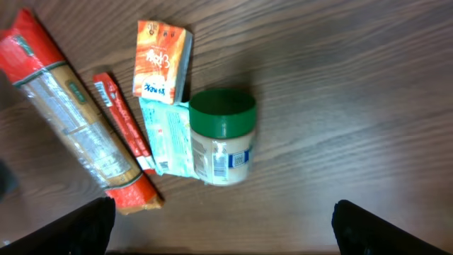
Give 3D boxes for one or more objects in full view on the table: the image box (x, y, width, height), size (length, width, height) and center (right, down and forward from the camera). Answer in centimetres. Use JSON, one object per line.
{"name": "jar with green lid", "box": [189, 89, 67, 97], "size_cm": [8.1, 5.9, 6.9], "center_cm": [0.2, 0.5, 23.8]}
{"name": "orange small box", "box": [133, 21, 60, 84], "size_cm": [7.1, 5.3, 3.9], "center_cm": [-6.4, -6.9, 23.6]}

